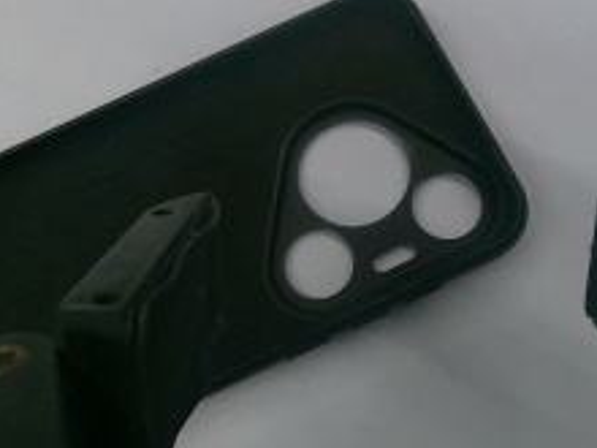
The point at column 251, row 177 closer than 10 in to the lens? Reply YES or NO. YES.
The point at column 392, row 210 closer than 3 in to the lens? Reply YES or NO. NO.
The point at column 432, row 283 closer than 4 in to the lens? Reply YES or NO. NO.
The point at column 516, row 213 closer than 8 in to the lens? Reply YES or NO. YES.
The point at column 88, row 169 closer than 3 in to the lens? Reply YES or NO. NO.
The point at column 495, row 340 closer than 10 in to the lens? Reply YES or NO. YES.
